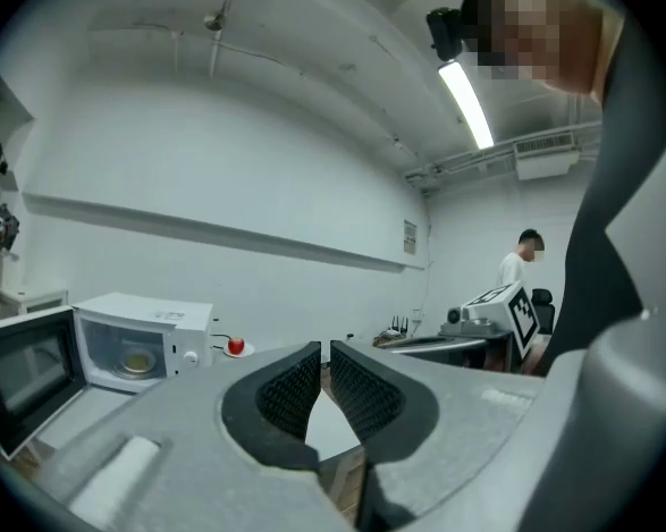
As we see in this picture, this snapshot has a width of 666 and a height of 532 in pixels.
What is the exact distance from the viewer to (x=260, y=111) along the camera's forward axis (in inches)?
52.42

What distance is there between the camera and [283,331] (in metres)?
1.710

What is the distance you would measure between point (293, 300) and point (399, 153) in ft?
8.799

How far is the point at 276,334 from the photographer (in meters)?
1.666

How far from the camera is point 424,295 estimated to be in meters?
3.236

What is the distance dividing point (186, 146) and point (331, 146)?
1601 millimetres

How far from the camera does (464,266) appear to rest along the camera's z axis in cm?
266.9

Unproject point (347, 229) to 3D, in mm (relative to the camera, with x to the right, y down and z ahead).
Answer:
(178, -437, 2025)

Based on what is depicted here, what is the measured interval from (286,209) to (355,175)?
1.135 meters

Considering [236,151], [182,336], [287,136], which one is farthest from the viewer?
[287,136]

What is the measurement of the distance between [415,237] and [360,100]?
2414mm

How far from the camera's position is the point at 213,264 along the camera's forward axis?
1.333m

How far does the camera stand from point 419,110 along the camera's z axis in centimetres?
161.7

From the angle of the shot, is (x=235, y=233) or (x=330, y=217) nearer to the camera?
(x=235, y=233)

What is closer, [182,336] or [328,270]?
[182,336]

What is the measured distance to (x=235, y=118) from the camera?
120.2 centimetres

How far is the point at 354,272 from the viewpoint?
2253 mm

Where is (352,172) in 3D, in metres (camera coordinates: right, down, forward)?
(0.259, -1.222, 2.067)

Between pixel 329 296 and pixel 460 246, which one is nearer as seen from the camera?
pixel 329 296

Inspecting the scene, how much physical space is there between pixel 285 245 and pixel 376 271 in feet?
4.602

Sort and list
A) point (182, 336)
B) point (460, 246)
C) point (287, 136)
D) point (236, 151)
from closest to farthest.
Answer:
point (182, 336) → point (236, 151) → point (287, 136) → point (460, 246)

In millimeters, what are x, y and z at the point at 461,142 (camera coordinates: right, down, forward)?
(2019, -1901, 1942)

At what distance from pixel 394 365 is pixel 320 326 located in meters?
2.019
